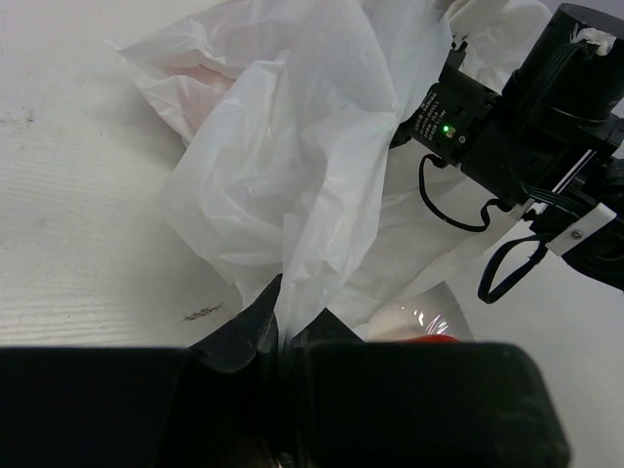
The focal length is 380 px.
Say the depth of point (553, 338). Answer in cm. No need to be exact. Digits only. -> 47
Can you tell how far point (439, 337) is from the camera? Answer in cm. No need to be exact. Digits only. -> 34
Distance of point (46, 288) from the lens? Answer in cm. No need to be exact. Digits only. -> 22
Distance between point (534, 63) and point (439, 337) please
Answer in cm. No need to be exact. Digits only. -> 23
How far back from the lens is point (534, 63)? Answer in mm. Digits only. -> 206
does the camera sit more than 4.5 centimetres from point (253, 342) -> yes
